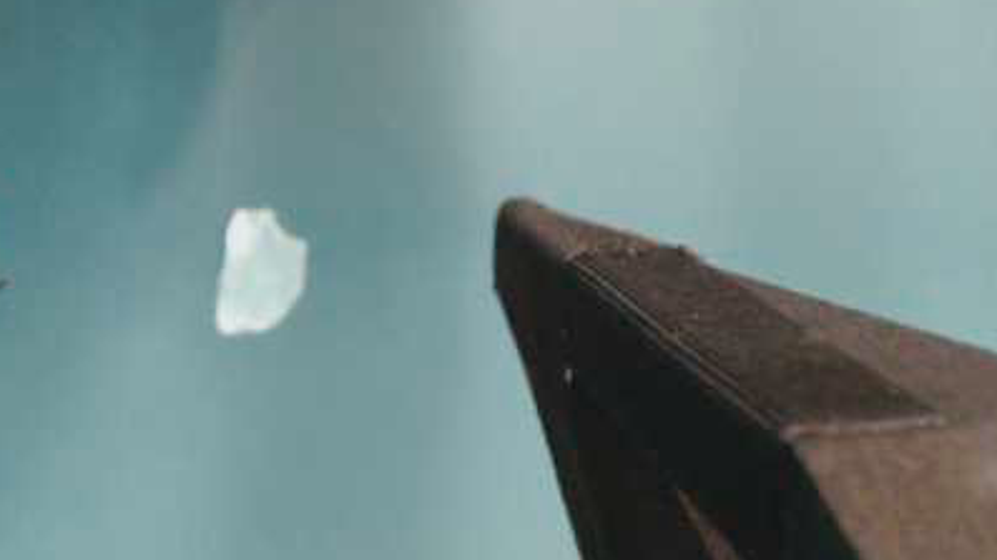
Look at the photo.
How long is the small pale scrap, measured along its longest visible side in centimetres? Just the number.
1.8
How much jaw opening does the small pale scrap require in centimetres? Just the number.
1.3
